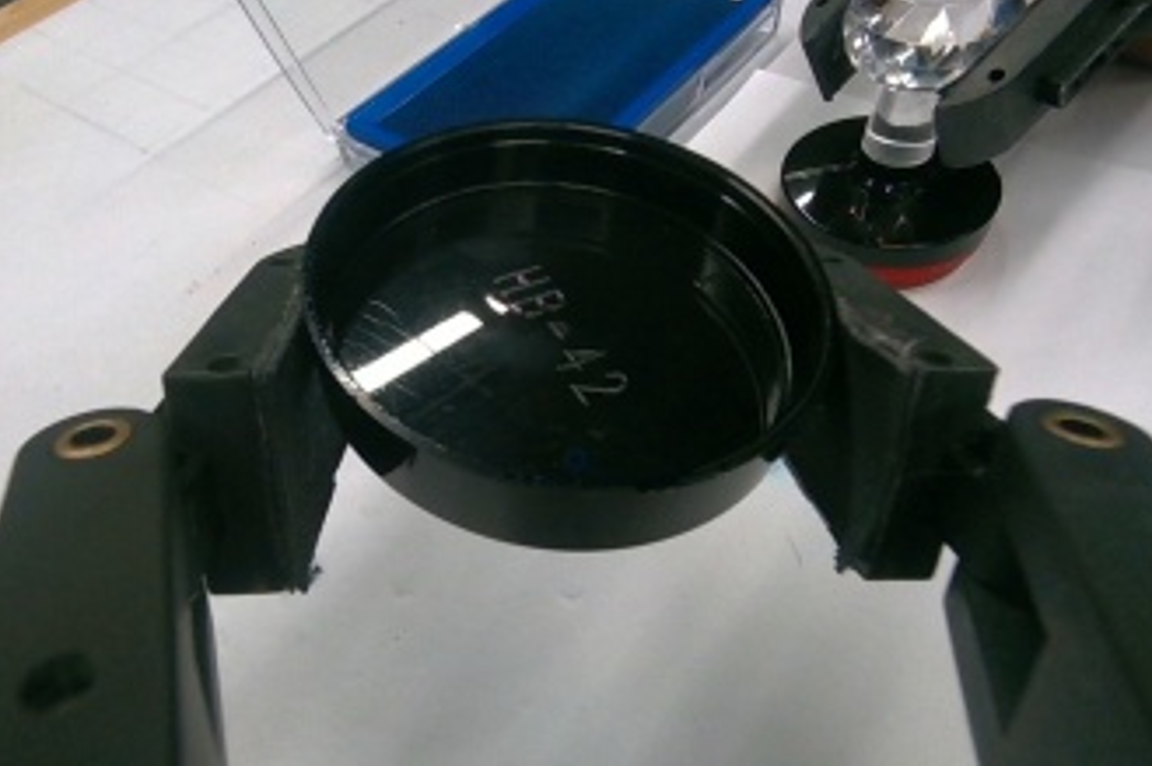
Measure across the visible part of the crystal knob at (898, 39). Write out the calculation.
Real span ≈ 2.8 cm
Opposite edges: (849, 9), (956, 75)
Span in pixels = √((956 - 849)² + (75 - 9)²) = 126 px
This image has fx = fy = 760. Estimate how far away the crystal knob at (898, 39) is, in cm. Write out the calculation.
Depth = focal length · real span / span in pixels = 760 · 2.8 / 126 = 16.9 cm
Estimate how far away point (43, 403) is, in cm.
21.3
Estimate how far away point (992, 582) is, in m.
0.066
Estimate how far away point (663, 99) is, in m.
0.237
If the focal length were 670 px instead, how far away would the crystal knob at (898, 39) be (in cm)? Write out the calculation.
Depth = focal length · real span / span in pixels = 670 · 2.8 / 126 = 14.9 cm
